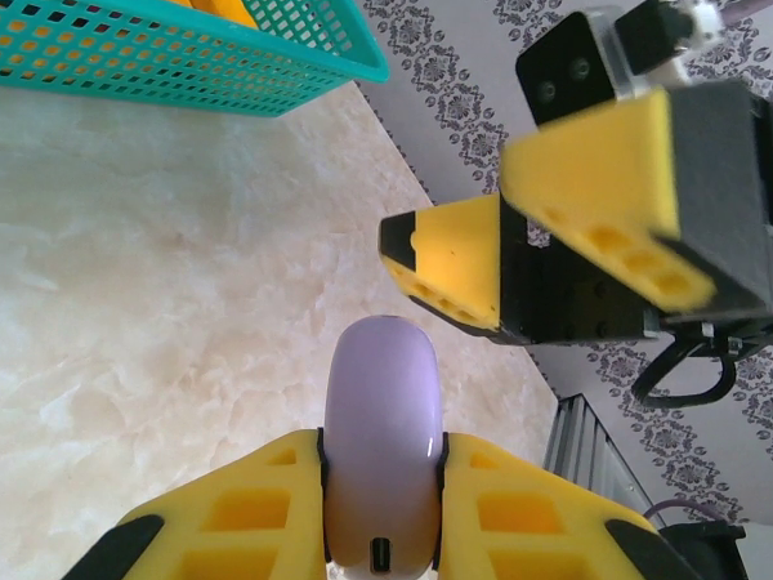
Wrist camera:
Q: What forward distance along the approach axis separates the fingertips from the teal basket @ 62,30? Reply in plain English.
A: 19.1 centimeters from the fingertips.
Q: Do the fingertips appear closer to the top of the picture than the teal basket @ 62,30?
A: No.
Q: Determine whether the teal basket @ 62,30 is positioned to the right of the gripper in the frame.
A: no
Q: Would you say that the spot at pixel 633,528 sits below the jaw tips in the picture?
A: Yes.
